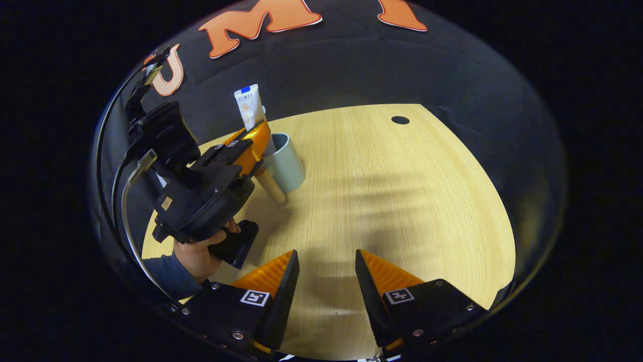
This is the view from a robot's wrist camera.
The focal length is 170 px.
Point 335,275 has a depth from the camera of 20.6 cm.
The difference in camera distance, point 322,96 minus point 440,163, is 17.0 cm.
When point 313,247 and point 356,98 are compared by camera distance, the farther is point 356,98.
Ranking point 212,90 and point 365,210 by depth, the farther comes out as point 212,90.
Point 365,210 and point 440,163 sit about 21.3 cm from each other.
